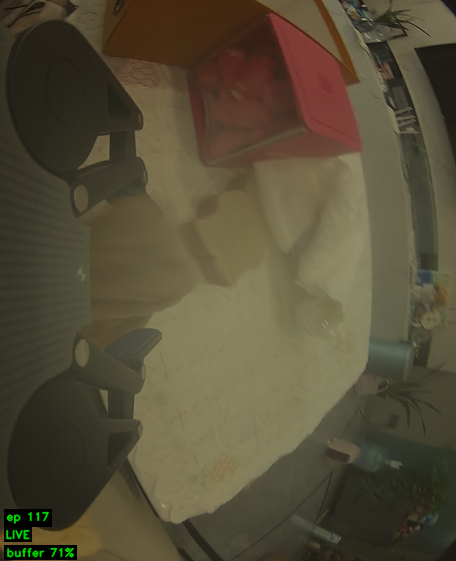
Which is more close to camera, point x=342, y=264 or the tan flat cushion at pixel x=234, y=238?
tan flat cushion at pixel x=234, y=238
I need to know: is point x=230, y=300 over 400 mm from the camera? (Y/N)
N
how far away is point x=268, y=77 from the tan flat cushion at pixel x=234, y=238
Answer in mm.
138
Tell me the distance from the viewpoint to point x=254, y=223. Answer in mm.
232
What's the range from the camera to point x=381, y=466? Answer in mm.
1498
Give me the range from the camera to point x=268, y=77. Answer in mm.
156
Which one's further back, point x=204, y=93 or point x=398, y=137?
point x=398, y=137
